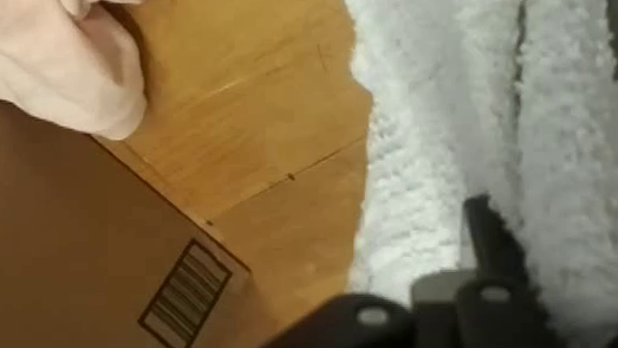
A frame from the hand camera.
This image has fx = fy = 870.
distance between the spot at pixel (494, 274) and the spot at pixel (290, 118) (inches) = 15.0
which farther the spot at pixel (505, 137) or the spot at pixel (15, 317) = spot at pixel (15, 317)
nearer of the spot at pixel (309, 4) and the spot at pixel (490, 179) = spot at pixel (490, 179)
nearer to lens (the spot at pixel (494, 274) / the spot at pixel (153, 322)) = spot at pixel (494, 274)
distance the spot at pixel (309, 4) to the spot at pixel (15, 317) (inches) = 9.4
